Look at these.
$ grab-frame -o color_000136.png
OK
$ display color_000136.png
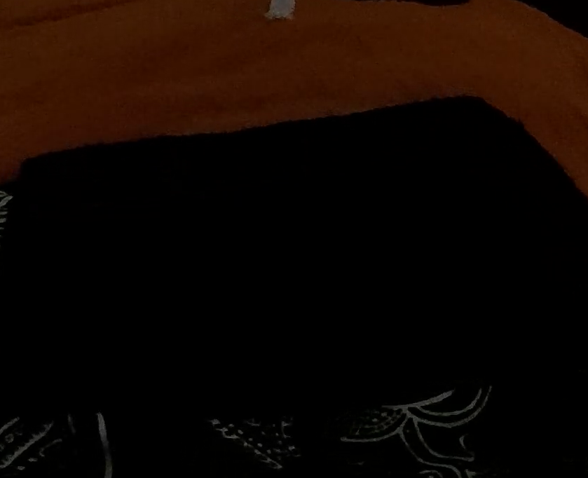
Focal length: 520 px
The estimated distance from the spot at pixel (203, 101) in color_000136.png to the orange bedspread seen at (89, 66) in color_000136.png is 12.8 cm.
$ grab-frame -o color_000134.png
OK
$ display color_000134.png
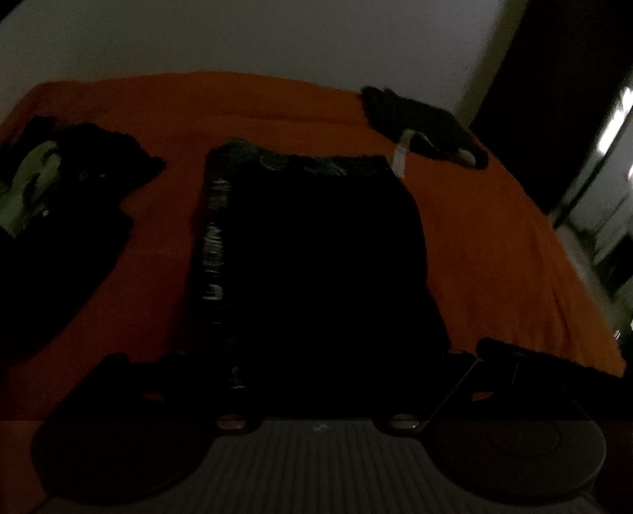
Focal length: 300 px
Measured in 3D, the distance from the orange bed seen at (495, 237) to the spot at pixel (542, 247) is 18.7 cm.
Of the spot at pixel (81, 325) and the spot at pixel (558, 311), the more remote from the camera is the spot at pixel (558, 311).
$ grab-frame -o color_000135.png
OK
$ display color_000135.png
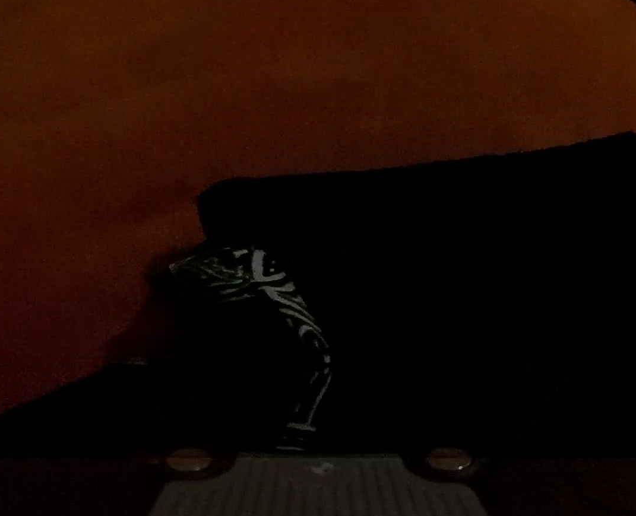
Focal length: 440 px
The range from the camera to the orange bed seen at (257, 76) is 26.2 cm.
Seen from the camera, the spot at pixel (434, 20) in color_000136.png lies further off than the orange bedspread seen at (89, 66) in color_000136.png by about 20.2 cm.
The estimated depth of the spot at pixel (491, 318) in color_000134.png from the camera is 36.4 cm.
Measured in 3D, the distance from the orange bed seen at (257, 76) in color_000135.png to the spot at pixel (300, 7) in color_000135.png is 11.4 cm.
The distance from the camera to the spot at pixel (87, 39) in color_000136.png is 46.6 cm.
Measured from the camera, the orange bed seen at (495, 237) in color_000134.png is 49.3 cm away.
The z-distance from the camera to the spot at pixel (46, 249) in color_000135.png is 16.3 cm.
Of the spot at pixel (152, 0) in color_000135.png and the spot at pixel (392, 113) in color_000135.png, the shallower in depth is the spot at pixel (392, 113) in color_000135.png.
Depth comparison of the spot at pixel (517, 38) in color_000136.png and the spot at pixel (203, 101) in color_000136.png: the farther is the spot at pixel (517, 38) in color_000136.png.
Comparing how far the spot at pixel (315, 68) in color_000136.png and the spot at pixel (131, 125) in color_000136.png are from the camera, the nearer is the spot at pixel (131, 125) in color_000136.png.
